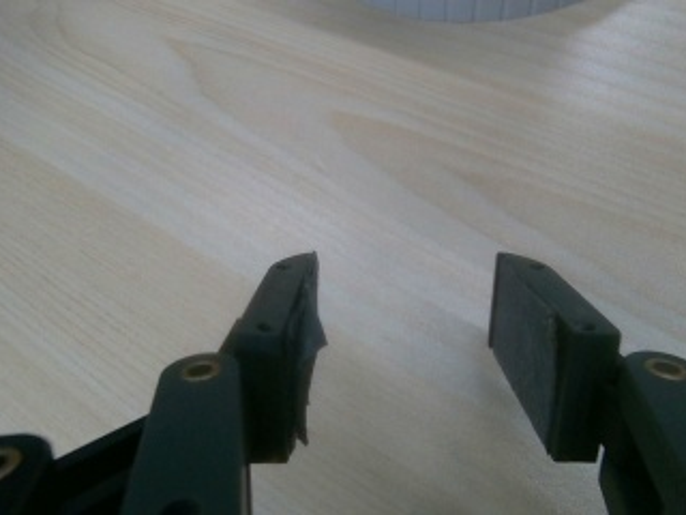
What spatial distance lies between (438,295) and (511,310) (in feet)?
0.137

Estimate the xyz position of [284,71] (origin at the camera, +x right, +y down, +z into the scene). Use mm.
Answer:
(-23, -72, 182)

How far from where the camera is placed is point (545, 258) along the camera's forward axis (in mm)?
129

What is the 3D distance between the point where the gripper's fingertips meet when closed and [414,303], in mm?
23

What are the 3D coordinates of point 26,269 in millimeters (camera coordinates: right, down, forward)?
(-113, 4, 172)

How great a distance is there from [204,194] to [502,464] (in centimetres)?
12.6

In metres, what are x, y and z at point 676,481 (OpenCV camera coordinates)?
(0.037, 0.025, 0.050)

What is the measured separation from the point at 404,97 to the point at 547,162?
0.054m

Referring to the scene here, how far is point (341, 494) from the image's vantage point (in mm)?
117

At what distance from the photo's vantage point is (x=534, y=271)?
8.8 cm

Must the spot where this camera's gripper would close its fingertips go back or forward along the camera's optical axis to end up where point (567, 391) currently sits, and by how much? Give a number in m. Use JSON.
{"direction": "back", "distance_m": 0.041}

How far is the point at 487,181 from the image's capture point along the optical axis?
143mm

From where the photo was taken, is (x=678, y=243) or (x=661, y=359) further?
(x=678, y=243)

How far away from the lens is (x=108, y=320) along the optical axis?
155 mm

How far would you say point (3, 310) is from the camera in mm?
167

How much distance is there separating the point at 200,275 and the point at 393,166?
2.85 inches

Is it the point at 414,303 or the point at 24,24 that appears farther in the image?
the point at 24,24

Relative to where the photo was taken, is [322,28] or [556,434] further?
[322,28]

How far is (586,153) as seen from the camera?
13.9 centimetres

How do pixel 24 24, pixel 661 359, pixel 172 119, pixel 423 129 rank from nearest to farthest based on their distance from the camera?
pixel 661 359 < pixel 423 129 < pixel 172 119 < pixel 24 24

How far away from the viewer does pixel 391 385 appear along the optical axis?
0.410 ft

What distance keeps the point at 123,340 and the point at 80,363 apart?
0.051 feet

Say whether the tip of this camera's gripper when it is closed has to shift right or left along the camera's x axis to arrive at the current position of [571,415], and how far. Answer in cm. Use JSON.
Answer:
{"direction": "right", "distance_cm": 2.2}

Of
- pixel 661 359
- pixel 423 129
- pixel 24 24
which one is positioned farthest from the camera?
pixel 24 24

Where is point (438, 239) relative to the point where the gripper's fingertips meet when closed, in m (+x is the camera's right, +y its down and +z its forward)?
(0.015, -0.012, 0.027)

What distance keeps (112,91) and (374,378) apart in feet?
0.543

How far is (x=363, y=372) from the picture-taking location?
0.128 m
